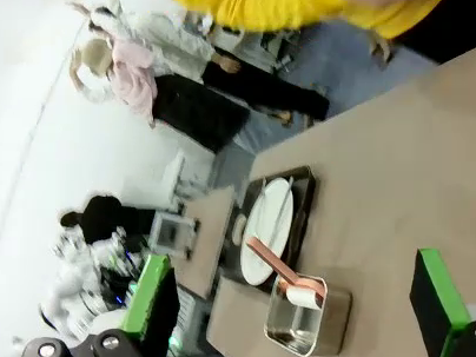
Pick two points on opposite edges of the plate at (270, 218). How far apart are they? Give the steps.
True span ≈ 25.9 cm
Opposite edges: (253, 285), (280, 178)
Span in pixels = √((280 − 253)² + (285 − 178)²) = 110 px
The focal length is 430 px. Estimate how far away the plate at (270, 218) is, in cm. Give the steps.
Depth = focal length × true span / span in pixels = 430 × 25.9 / 110 = 101.2 cm
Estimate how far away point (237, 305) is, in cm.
101.4
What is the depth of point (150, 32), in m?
2.522
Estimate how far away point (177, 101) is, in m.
2.199
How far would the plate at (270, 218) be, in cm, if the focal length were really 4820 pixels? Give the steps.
Depth = focal length × true span / span in pixels = 4820 × 25.9 / 110 = 1134.9 cm
